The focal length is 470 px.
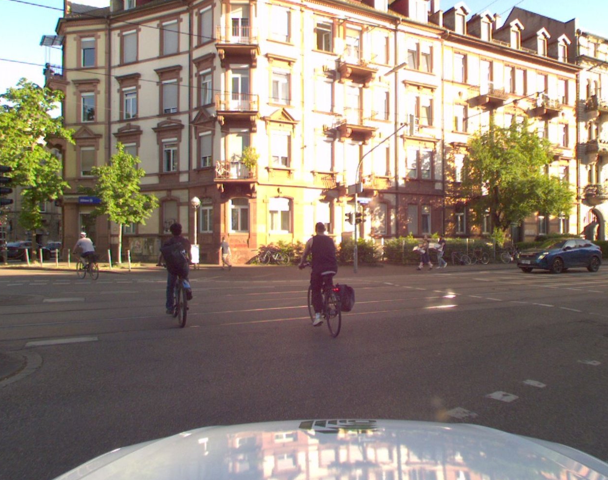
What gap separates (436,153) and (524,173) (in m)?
5.98

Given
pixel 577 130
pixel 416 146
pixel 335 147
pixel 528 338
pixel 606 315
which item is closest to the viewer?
pixel 528 338

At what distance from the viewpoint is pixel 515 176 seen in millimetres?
27799

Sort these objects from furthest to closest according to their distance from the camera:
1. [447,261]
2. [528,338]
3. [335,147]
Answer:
[335,147] > [447,261] > [528,338]

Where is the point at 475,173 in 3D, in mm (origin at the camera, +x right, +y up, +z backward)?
(10985, 4154, -29497)

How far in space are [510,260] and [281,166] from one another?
14.9 metres

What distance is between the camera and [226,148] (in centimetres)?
2678

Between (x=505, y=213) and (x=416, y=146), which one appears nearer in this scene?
(x=505, y=213)

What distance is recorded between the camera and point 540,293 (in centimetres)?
1284

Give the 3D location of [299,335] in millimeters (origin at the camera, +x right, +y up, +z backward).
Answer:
(-47, -1433, -7223)

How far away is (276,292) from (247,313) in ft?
12.7

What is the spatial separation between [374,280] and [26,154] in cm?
2376

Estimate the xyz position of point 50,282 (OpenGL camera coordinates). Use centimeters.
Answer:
(-871, -147, -1696)

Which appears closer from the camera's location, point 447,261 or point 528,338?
point 528,338

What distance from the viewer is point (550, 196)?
27.0 meters

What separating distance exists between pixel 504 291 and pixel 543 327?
5767 mm

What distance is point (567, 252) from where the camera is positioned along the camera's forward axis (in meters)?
21.2

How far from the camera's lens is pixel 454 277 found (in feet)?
63.2

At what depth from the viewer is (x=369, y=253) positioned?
25489 mm

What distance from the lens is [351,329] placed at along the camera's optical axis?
7.59 metres

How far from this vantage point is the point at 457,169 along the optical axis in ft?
110

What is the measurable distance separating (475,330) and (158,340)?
16.2 ft

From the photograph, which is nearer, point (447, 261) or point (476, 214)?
point (447, 261)
